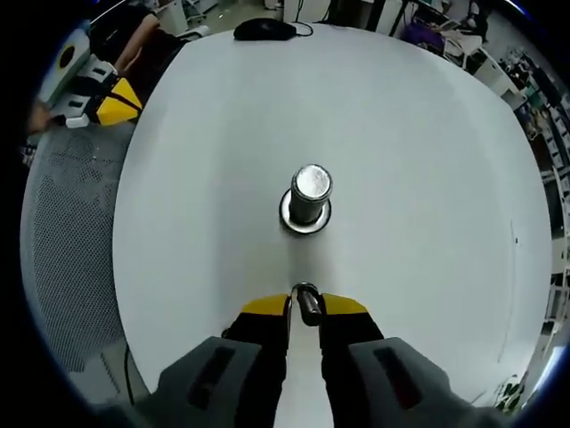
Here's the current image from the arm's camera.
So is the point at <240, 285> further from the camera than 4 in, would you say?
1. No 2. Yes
2. Yes
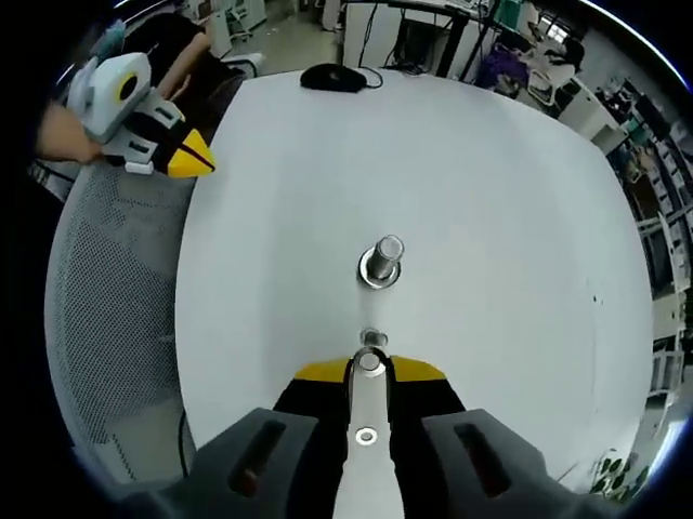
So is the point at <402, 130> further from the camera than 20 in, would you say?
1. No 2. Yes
1. No
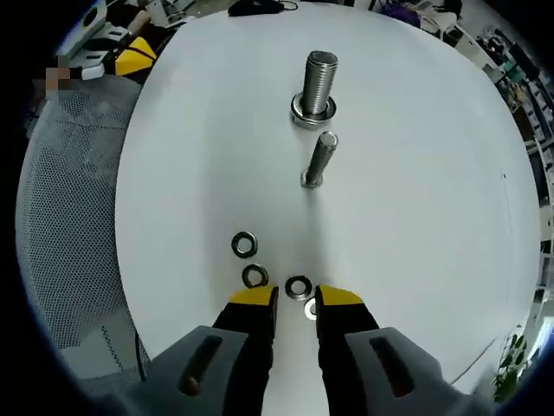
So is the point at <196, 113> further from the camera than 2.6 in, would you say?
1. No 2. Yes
2. Yes
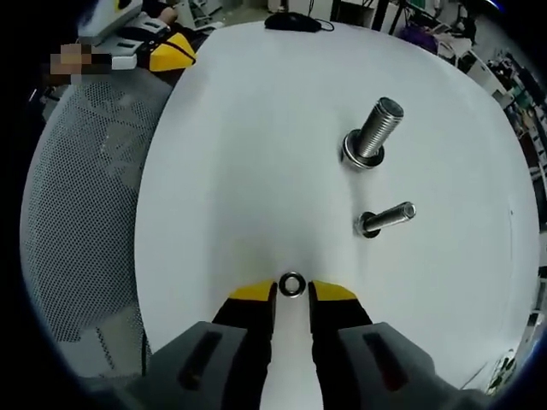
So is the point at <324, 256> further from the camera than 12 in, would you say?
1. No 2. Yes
1. No
